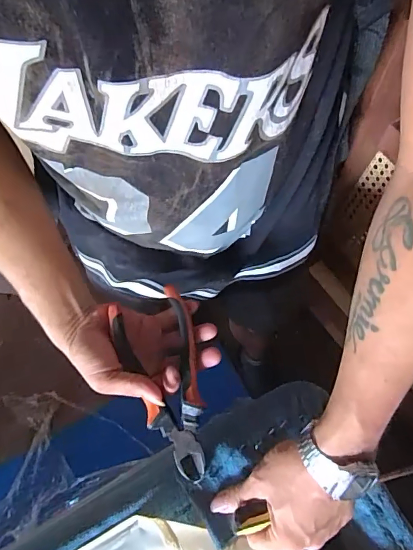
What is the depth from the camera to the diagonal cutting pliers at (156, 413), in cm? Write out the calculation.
Edges: (168, 286), (198, 484)
Real size across the line of sight ≈ 18.3 cm
Apparent size = √((198 - 168)² + (484 - 286)²) = 200 px
Focal length ≈ 410 px
Distance from the camera = focal length · real size / apparent size = 410 · 18.3 / 200 = 37.5 cm
